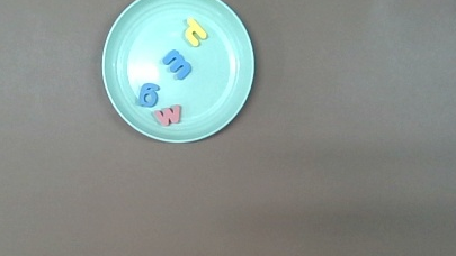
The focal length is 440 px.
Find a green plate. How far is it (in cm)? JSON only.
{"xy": [177, 48], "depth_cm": 58.7}
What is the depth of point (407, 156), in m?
0.612
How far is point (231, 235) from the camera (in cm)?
63.6
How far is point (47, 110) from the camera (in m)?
0.611
